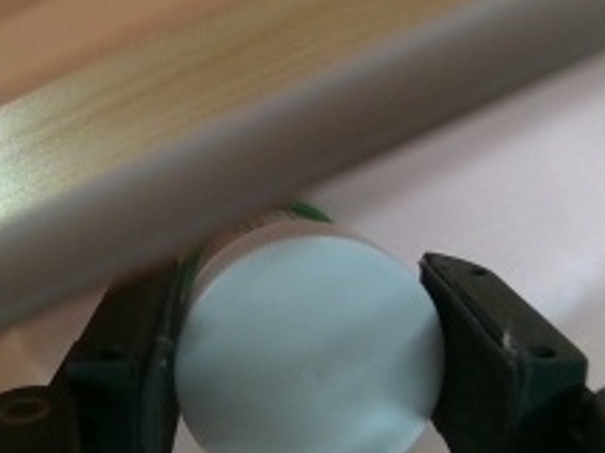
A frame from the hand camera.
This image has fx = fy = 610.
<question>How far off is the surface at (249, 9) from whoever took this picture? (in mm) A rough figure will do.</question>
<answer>123 mm</answer>
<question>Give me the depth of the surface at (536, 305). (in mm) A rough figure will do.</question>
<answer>159 mm</answer>
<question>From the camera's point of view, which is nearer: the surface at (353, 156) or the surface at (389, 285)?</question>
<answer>the surface at (389, 285)</answer>
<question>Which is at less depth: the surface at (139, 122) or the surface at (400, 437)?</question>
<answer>the surface at (400, 437)</answer>
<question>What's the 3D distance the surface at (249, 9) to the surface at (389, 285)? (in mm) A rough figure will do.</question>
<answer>66 mm</answer>
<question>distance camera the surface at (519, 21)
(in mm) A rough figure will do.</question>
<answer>147 mm</answer>
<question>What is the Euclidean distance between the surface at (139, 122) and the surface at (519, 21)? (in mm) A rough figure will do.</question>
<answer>89 mm</answer>
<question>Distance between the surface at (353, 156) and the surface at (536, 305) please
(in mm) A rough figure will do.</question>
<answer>61 mm</answer>
